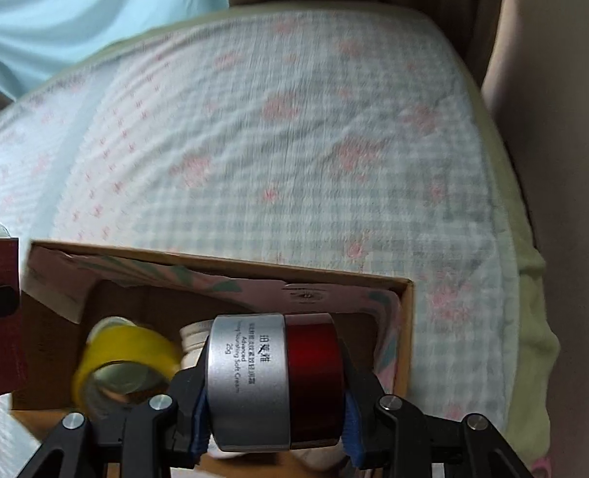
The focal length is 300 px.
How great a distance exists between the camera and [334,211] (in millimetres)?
272

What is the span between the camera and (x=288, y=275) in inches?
6.27

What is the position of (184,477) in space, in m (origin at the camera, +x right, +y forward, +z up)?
(-0.076, 0.151, -0.168)

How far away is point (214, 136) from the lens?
1.066 feet

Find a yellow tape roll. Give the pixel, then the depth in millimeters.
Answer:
(125, 355), 171 millimeters

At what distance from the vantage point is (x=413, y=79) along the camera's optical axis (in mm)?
326

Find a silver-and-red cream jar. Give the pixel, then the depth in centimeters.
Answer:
[277,381], 8.1 centimeters

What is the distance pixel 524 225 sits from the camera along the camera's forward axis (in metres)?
0.265

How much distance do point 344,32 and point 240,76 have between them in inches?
7.02

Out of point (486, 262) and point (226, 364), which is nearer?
point (226, 364)

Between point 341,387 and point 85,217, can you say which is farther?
point 85,217

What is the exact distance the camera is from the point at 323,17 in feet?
1.296

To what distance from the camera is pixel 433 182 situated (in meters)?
0.269

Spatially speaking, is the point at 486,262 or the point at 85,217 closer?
the point at 486,262

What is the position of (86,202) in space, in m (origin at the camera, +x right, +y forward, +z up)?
(-0.274, 0.326, 0.056)

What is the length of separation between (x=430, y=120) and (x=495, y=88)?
406 mm

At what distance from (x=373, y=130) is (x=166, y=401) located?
309mm

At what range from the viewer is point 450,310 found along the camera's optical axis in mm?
225

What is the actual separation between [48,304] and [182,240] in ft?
0.512
